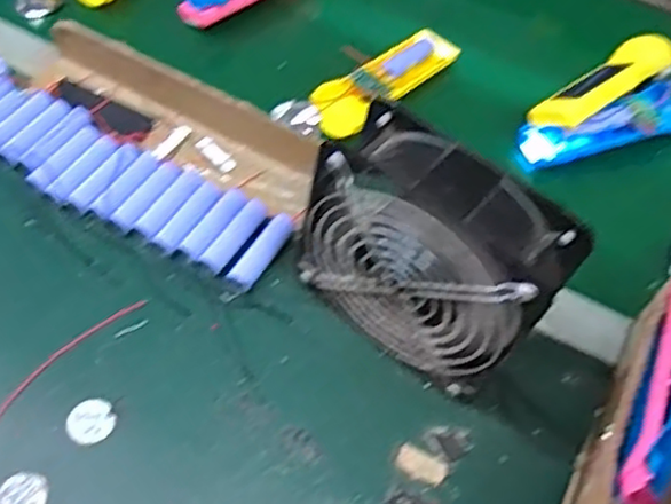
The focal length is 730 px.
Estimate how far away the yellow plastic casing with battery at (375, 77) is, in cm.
64.3
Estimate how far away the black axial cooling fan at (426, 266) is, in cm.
45.2
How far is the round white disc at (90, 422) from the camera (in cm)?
46.1
